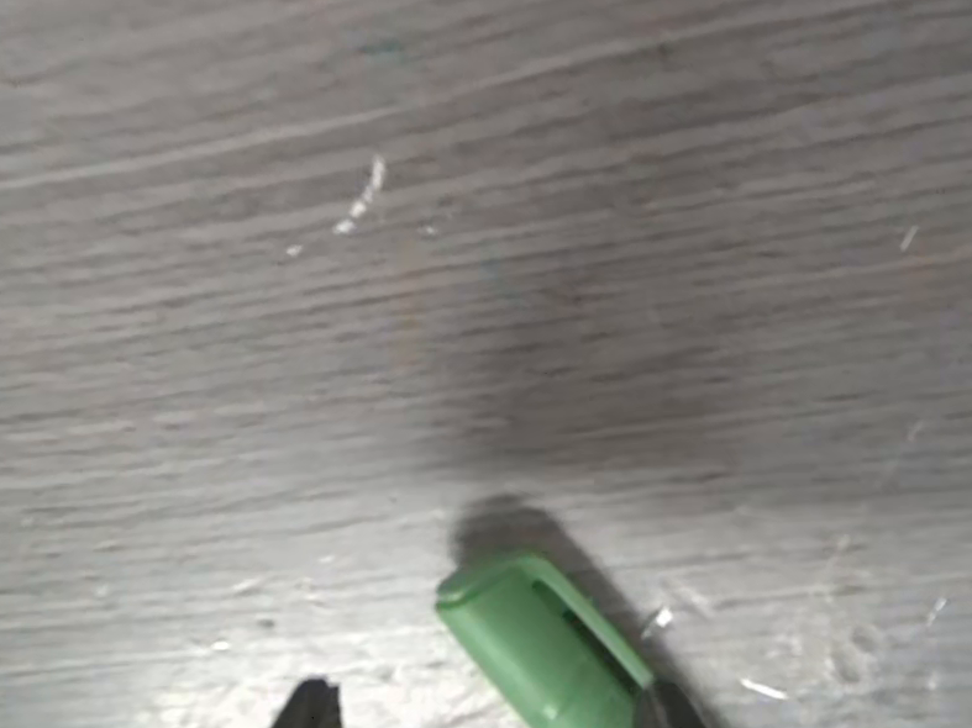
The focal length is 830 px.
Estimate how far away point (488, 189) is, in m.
0.118
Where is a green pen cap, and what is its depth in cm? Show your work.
Position in the image: (548, 652)
Edge pixels: (526, 722), (624, 639)
Size in pixels = sqrt((624 - 526)^2 + (722 - 639)^2) = 128 px
True size ≈ 1.7 cm
Distance from the camera = focal length * true size / size in pixels = 830 * 1.7 / 128 = 11.0 cm
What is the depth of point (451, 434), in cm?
12.3
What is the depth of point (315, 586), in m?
0.130
